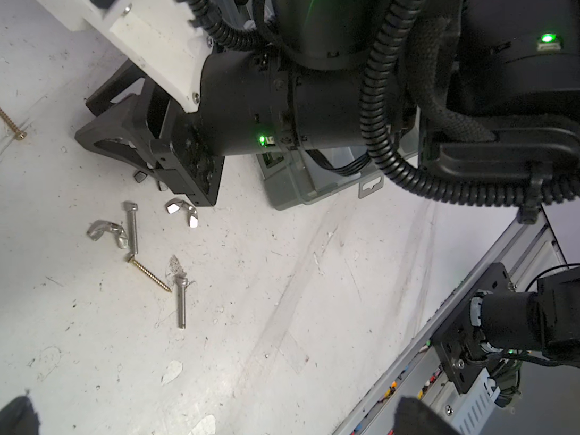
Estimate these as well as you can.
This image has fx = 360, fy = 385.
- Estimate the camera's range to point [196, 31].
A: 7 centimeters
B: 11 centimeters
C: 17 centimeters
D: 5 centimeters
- C
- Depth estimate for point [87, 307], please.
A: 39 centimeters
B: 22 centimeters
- B
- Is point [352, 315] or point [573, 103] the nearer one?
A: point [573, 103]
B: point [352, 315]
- A
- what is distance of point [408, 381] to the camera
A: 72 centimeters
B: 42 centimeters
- B
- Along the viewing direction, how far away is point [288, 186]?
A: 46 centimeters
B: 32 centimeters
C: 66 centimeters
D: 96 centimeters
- B
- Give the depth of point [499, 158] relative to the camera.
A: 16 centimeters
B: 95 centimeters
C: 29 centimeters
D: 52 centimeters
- A
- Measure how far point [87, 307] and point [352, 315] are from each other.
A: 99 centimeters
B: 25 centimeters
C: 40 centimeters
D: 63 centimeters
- B
